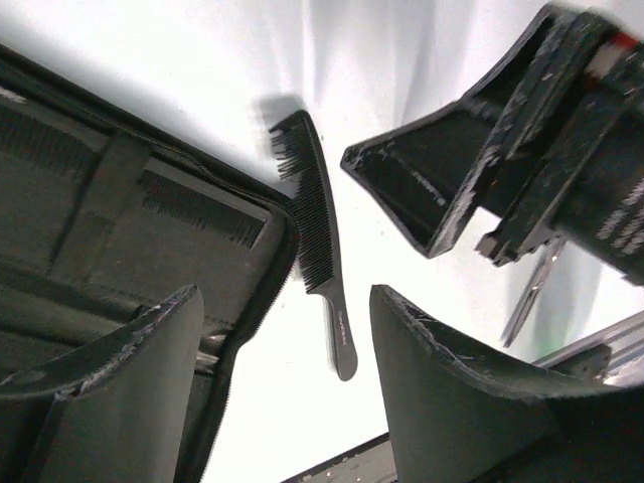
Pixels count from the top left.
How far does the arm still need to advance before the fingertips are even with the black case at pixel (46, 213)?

2.4 in

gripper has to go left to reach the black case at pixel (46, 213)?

yes

